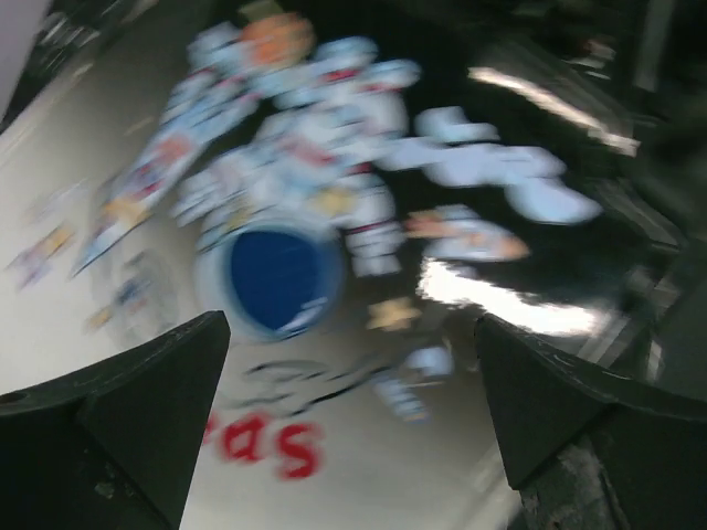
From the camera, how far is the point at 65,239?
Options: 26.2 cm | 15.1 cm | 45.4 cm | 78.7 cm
26.2 cm
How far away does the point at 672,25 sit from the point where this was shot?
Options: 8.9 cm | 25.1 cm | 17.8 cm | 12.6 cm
25.1 cm
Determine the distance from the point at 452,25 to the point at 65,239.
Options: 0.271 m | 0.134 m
0.271 m
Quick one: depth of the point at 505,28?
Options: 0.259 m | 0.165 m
0.259 m
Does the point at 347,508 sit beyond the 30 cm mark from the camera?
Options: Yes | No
No
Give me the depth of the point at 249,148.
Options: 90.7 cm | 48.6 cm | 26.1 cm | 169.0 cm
26.1 cm
